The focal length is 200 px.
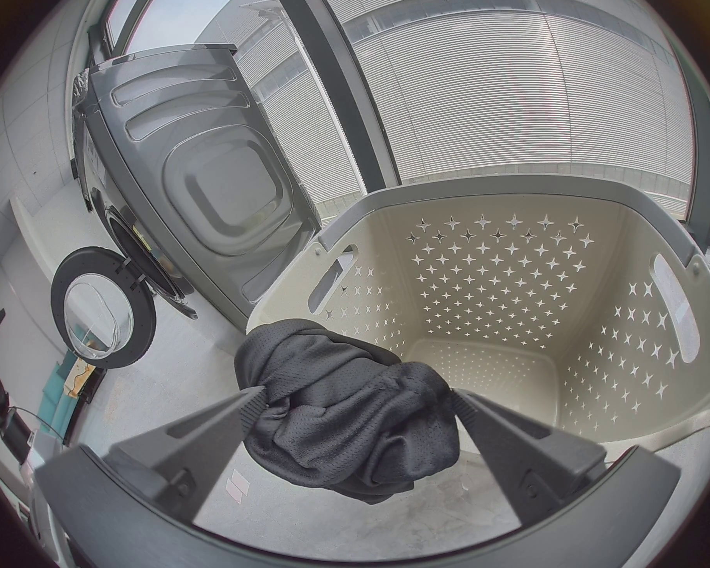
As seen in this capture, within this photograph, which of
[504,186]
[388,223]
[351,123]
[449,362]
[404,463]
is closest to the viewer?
[404,463]

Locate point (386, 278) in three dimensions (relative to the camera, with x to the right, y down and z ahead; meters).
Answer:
(0.051, -0.009, 0.331)

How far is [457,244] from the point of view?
268mm

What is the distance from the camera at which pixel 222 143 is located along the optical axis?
12.40 inches

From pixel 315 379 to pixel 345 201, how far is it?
81.5 centimetres

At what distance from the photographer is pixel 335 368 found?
98 millimetres

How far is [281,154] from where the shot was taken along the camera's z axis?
0.457 m

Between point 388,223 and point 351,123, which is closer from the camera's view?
point 388,223

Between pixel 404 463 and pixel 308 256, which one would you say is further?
pixel 308 256

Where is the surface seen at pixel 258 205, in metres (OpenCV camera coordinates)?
(-0.214, -0.176, 0.407)

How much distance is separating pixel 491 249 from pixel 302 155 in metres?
0.797

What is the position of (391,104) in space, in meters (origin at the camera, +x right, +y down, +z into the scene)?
(0.116, -0.562, 0.501)

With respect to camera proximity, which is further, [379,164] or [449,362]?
[379,164]

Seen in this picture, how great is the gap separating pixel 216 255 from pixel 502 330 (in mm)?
556

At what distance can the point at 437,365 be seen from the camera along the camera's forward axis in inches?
15.62

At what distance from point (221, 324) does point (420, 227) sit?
1.482ft

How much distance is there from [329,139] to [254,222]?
52.7 centimetres

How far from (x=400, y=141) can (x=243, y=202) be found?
1.755 ft

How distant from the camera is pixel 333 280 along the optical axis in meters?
0.253

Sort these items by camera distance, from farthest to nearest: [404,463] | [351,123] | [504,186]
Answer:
[351,123]
[504,186]
[404,463]

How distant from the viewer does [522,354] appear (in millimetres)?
323

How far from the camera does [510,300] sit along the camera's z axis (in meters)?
0.278

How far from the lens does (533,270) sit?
225 mm
